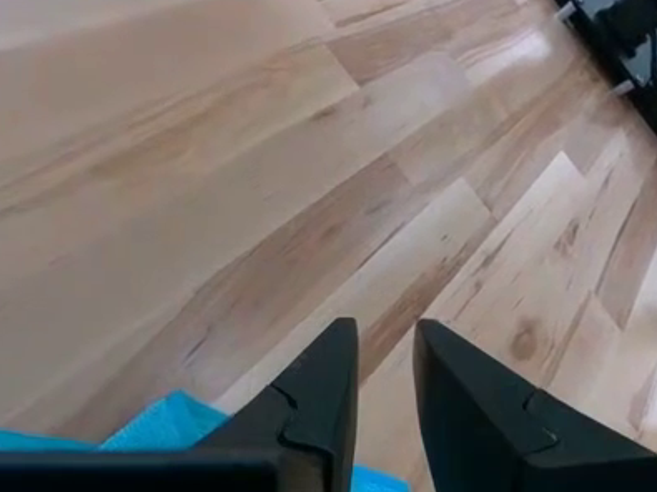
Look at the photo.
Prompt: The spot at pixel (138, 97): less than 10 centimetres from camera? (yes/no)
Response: No.

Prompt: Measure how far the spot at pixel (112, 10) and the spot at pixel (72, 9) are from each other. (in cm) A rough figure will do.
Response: My estimate is 2 centimetres.

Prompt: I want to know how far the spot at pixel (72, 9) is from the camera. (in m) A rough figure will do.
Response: Its depth is about 0.27 metres.

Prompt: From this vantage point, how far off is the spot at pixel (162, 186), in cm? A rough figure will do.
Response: I'd say 26 centimetres.

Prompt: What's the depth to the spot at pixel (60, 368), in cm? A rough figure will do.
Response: About 21 centimetres.

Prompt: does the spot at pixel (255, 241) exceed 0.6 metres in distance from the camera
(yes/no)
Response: No.

